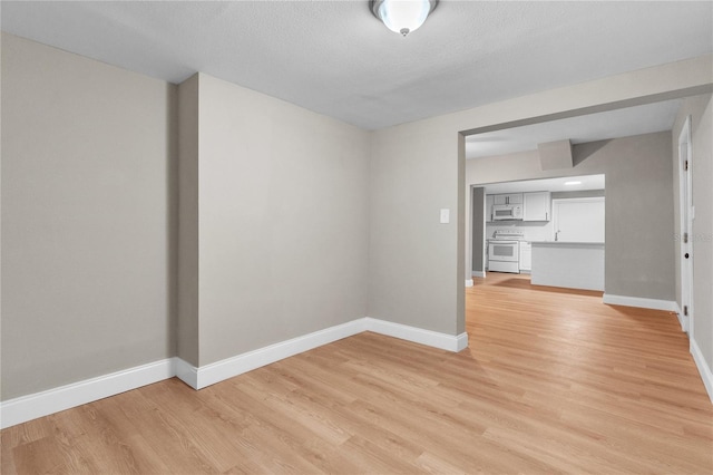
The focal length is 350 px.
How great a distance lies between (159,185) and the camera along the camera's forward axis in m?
2.62

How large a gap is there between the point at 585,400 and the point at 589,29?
226cm

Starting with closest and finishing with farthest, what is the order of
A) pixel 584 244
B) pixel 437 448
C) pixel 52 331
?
1. pixel 437 448
2. pixel 52 331
3. pixel 584 244

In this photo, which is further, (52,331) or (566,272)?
(566,272)

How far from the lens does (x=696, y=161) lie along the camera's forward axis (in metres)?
2.86

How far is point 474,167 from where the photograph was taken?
21.4 ft

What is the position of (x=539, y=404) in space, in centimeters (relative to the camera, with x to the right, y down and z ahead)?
(117, 107, 223)

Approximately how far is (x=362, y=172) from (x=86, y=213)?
2.54m

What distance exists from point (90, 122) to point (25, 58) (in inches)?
17.0

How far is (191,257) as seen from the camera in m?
2.57

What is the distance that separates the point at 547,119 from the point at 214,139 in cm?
271

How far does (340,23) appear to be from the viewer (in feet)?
6.32

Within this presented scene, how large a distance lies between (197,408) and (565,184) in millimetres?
8845

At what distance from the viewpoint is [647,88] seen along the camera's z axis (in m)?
2.43

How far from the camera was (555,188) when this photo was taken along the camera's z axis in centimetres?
909

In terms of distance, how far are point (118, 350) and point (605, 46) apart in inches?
147

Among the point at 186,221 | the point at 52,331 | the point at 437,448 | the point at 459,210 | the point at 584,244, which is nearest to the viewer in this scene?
the point at 437,448

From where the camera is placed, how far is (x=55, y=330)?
2158 mm

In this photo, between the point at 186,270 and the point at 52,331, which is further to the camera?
the point at 186,270

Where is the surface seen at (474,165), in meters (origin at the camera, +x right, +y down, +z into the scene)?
(2.20, -1.34, 6.52)

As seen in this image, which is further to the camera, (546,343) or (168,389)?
(546,343)

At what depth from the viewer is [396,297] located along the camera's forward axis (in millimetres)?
3768

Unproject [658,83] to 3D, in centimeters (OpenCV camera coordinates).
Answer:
(208, -106, 240)
